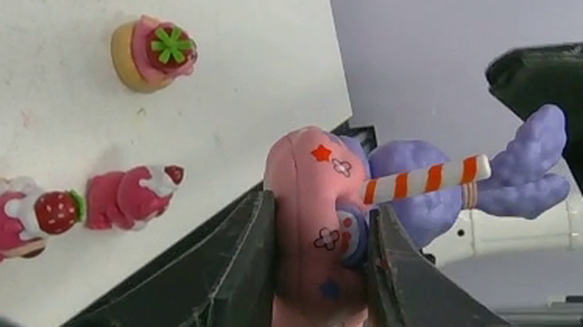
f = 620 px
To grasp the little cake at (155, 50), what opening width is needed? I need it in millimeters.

57 millimeters

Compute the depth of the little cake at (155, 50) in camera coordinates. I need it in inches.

16.4 inches

